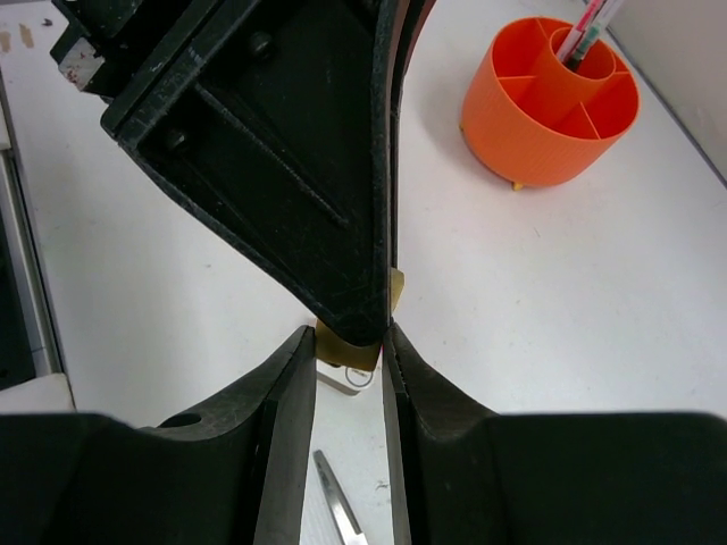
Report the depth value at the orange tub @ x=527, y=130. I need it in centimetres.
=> 38.2 centimetres
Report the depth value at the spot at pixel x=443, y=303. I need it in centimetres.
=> 39.8 centimetres
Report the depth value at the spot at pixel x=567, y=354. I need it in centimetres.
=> 40.1 centimetres
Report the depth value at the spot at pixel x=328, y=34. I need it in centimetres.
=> 10.1 centimetres
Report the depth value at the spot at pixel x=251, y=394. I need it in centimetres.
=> 8.7 centimetres
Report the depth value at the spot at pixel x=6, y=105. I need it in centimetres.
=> 39.2 centimetres
